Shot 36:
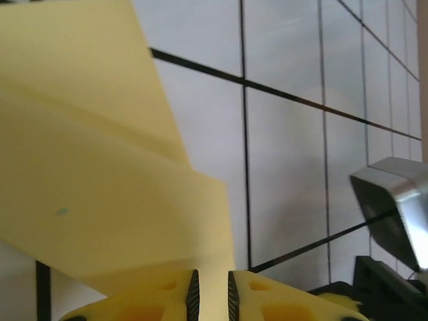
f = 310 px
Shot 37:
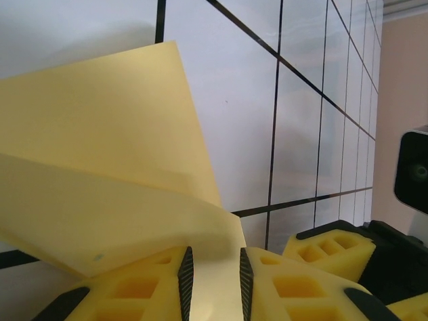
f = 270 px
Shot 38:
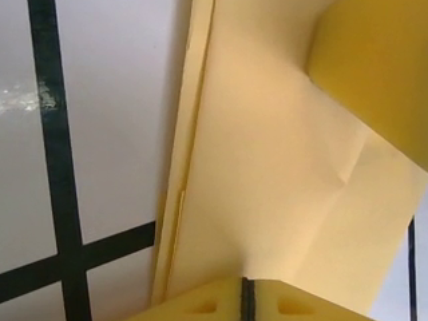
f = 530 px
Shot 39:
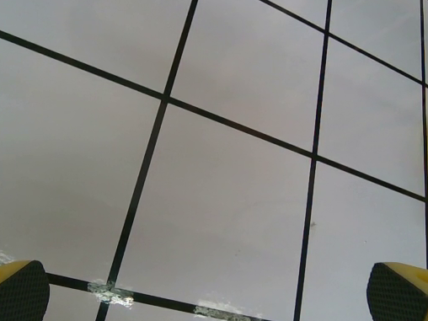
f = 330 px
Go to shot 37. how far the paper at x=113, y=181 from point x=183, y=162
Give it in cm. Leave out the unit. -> 3.2
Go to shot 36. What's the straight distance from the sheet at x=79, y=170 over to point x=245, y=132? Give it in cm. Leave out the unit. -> 10.0
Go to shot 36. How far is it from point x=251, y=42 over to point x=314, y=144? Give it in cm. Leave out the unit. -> 8.9
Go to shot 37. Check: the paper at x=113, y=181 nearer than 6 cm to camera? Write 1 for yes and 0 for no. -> 0
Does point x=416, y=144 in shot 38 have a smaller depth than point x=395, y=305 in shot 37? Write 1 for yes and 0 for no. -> 1
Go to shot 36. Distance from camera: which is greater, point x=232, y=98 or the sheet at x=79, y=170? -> point x=232, y=98
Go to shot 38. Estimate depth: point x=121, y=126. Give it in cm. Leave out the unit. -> 8.2
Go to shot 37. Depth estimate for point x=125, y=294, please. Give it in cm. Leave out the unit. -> 6.8
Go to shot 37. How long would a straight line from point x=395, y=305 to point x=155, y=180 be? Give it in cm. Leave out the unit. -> 10.7
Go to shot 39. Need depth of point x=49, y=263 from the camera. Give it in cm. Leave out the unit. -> 13.9
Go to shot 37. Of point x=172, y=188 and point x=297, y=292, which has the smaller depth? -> point x=297, y=292
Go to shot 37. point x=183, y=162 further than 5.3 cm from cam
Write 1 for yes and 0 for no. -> 1
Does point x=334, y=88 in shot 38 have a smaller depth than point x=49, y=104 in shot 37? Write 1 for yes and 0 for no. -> 0
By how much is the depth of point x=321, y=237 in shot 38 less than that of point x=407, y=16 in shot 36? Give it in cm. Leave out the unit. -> 36.5
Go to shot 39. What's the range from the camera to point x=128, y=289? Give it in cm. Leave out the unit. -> 14.9
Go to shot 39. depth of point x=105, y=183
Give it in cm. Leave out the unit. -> 15.7
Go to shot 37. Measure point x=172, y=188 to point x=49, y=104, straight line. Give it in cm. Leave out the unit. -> 5.0
